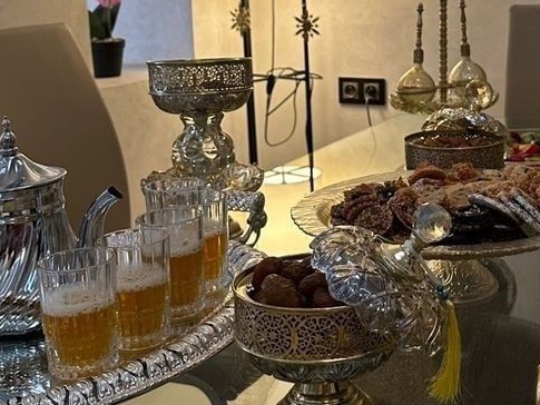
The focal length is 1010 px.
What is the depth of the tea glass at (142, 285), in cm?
102.0
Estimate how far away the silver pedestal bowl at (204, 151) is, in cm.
152.8
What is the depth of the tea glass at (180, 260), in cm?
109.9
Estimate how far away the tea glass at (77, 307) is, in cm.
96.4
